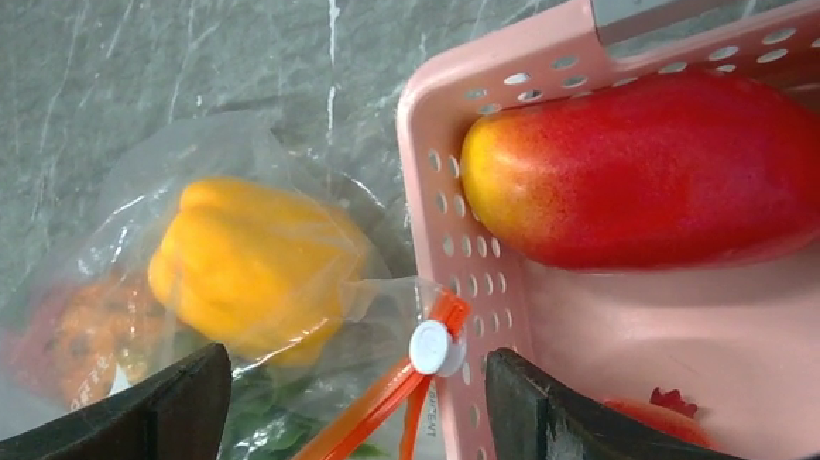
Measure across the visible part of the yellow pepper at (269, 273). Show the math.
Physical size ~ 7.7 cm
Edge pixels: (166, 231), (347, 306)
Size in the image = sqrt((347 - 166)**2 + (306 - 231)**2) = 196 px
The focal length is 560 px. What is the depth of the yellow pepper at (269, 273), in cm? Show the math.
Depth = focal length * physical size / size in the image = 560 * 7.7 / 196 = 22.0 cm
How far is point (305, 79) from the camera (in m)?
0.305
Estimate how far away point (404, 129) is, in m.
0.182
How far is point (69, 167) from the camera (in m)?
0.414
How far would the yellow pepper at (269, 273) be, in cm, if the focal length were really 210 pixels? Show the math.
Depth = focal length * physical size / size in the image = 210 * 7.7 / 196 = 8.2 cm
